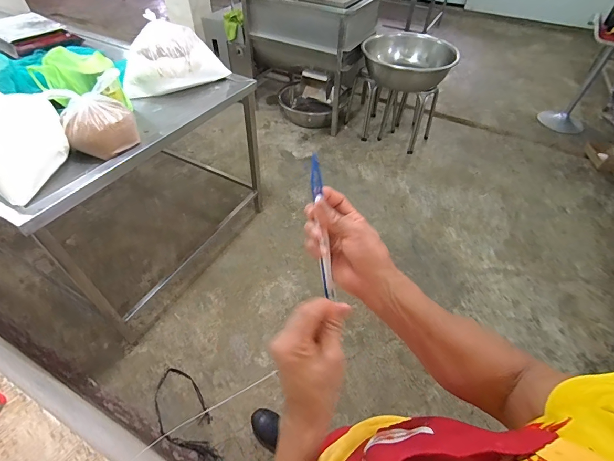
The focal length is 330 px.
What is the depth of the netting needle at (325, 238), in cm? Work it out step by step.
Edge pixels: (313, 153), (330, 299)
Physical size ~ 18.6 cm
Size in the image = sqrt((330 - 313)**2 + (299 - 153)**2) = 147 px
Distance = focal length * physical size / size in the image = 330 * 18.6 / 147 = 41.8 cm
